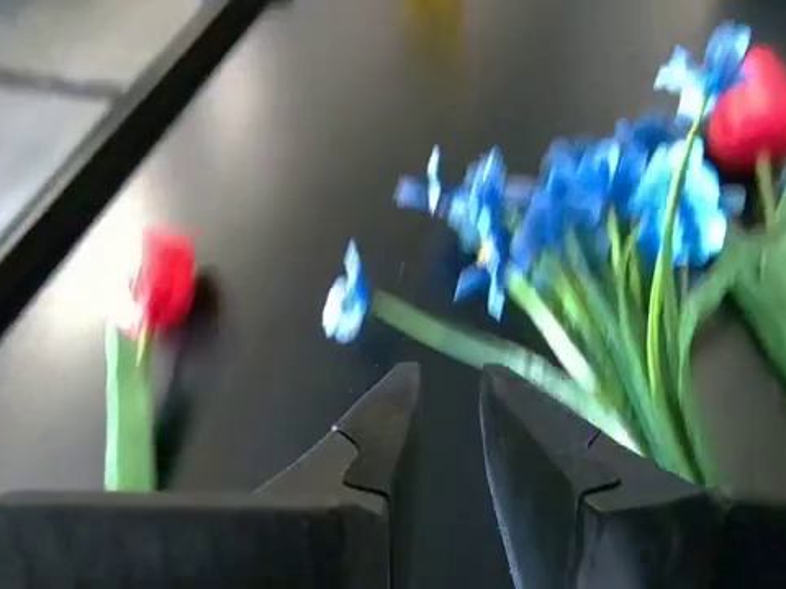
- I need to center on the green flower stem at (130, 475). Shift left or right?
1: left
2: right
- 1
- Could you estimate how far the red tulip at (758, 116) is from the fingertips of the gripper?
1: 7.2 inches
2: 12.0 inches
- 1
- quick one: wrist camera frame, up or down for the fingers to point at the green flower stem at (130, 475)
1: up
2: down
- 2
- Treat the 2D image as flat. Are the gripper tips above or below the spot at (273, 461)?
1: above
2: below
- 1
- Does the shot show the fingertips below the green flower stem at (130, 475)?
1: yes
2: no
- 2
